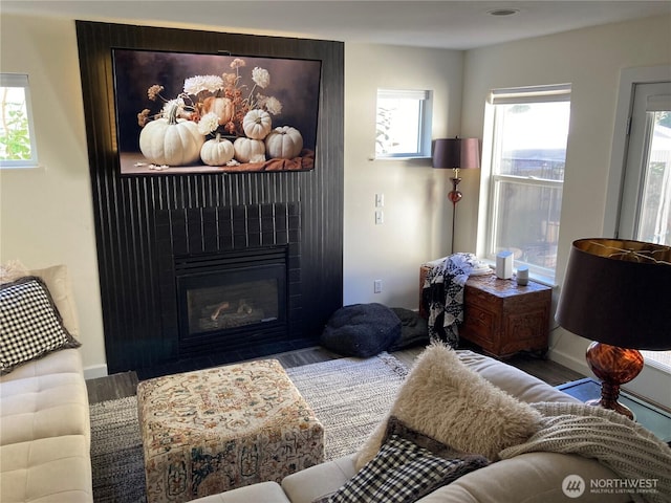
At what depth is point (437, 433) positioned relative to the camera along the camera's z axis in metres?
1.67

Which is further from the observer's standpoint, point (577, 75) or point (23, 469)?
point (577, 75)

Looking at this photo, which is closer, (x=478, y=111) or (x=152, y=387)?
(x=152, y=387)

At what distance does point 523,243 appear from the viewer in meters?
4.26

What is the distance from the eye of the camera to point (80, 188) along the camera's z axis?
340 centimetres

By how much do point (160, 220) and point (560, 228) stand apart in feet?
9.06

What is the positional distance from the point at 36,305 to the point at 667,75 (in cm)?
365

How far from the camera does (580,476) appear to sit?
1364 millimetres

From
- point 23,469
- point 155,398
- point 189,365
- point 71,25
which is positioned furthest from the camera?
point 189,365

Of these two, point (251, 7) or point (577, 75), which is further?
point (577, 75)

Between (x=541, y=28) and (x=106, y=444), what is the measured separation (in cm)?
359

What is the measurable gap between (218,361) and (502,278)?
219cm

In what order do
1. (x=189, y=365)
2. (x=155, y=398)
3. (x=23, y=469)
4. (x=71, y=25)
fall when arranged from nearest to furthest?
(x=23, y=469) → (x=155, y=398) → (x=71, y=25) → (x=189, y=365)

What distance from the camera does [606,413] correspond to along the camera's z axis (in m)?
1.54

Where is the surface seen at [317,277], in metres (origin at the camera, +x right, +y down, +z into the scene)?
(-0.15, 0.20, 4.28)

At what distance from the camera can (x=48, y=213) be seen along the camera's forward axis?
11.0 ft

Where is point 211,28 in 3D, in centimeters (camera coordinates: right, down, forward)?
(-81, -145, 353)

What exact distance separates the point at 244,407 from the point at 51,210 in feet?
6.23

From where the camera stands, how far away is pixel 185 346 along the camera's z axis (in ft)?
12.9

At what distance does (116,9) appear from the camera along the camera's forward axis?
117 inches

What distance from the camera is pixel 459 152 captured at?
425cm

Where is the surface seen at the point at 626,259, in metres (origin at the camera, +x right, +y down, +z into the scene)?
(1.14, 0.03, 2.11)

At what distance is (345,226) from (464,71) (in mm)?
1670
